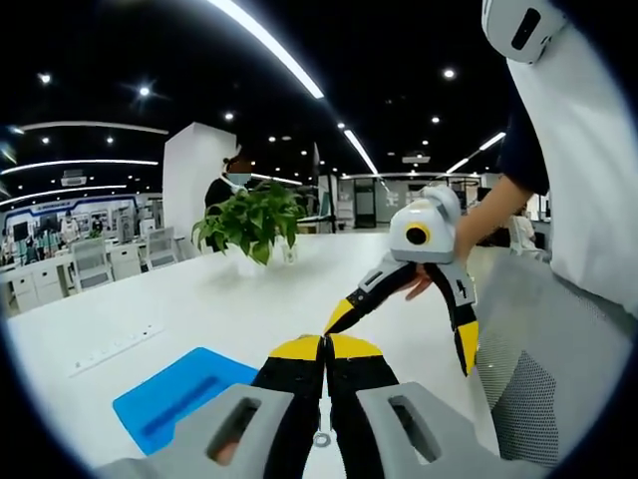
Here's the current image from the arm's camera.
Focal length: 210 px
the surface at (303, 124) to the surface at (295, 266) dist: 3.793 meters
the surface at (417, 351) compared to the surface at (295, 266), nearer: the surface at (417, 351)
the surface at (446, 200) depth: 0.194 meters
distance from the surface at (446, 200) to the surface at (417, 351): 0.232 meters
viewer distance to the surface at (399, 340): 0.312 meters
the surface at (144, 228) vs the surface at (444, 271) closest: the surface at (444, 271)
